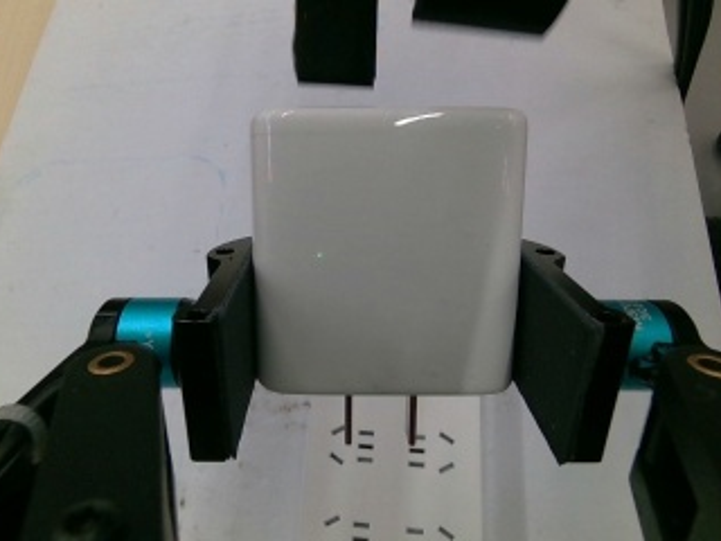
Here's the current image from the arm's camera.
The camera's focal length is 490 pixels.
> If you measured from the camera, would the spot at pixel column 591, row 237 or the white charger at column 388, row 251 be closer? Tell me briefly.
The nearer one is the white charger at column 388, row 251.
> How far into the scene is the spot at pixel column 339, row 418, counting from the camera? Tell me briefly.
Depth: 25.1cm.
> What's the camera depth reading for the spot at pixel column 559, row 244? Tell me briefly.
Somewhere near 30.0cm.
